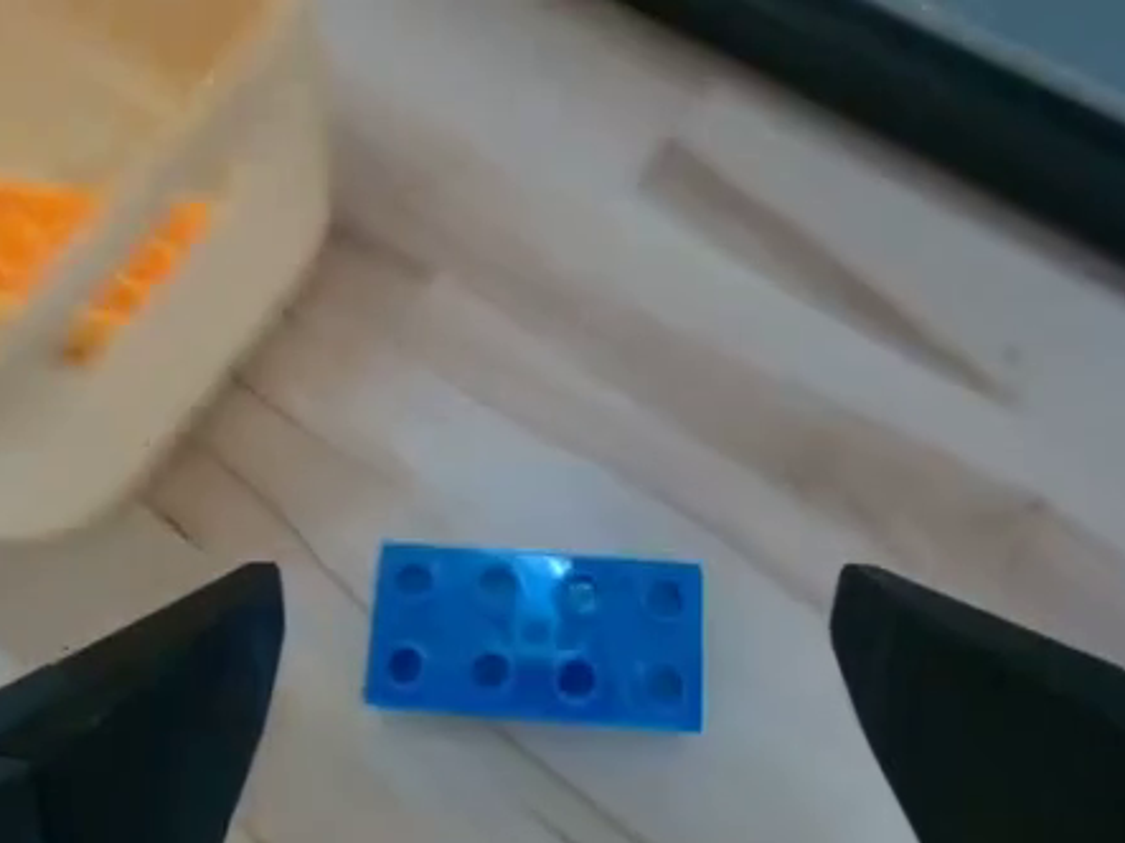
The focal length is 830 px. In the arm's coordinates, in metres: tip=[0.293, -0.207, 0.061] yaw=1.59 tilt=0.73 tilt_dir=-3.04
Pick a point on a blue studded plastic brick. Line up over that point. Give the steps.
Blue studded plastic brick: pixel (521, 636)
Spot straight below the gripper: (561, 653)
Gap right in the image ≈ -0.007 m
Gap up in the image ≈ 0.003 m
Image right, in the arm's axes = (cos(yaw), sin(yaw)) = (cos(1.59), sin(1.59)) = (-0.019, 1.000)
Image up, in the arm's axes = (-sin(yaw), cos(yaw)) = (-1.000, -0.019)
Move = gap right * image right + gap up * image up = -0.007 * (-0.019, 1.000) + 0.003 * (-1.000, -0.019) = (-0.003, -0.007) m
Target = tip + move = (0.293, -0.207) + (-0.003, -0.007) = (0.290, -0.214) m
Length of the move = sqrt((-0.003)^2 + (-0.007)^2) = 0.008 m
Lined up before moving (within 0.02 m)? 0.008 < 0.02, so yes
